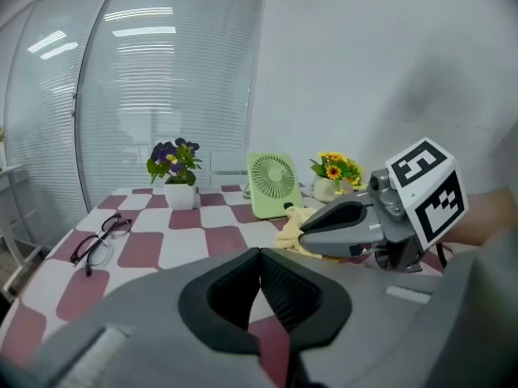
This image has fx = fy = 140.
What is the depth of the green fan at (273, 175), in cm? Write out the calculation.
Real size ≈ 15.8 cm
Endpoints: (271, 153), (278, 216)
Size in pixels = √((278 − 271)² + (216 − 153)²) = 63 px
Depth = focal length × real size ÷ size in pixels = 140 × 15.8 ÷ 63 = 35.1 cm
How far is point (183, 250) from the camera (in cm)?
18.8
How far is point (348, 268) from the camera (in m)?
0.067
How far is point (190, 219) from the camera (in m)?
0.267
